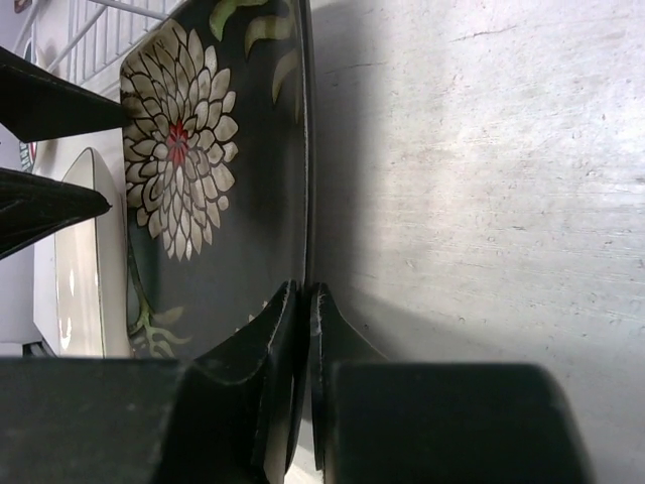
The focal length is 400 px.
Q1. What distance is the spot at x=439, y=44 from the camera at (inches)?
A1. roughly 5.0 inches

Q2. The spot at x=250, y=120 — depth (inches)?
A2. roughly 7.1 inches

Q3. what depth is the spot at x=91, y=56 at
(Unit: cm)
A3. roughly 42.4 centimetres

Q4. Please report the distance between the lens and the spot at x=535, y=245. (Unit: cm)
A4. roughly 10.7 centimetres

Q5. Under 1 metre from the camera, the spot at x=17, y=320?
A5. yes

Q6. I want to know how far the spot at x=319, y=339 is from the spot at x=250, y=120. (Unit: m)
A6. roughly 0.124 metres

